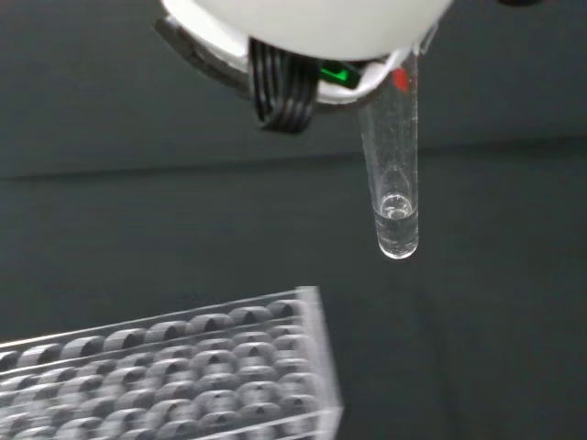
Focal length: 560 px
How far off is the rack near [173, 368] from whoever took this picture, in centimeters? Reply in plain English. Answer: In this image, the depth of the rack near [173, 368] is roughly 39.5 centimeters.
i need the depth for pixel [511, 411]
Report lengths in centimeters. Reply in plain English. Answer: Pixel [511, 411] appears at a camera distance of 38.9 centimeters.
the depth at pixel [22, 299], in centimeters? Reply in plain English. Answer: The distance from the camera to pixel [22, 299] is 43.2 centimeters.
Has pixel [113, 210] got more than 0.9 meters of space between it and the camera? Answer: No.
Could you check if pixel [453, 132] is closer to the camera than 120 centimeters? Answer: Yes.
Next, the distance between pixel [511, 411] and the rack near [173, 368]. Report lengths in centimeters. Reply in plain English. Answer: The direct distance between pixel [511, 411] and the rack near [173, 368] works out to 23.5 centimeters.
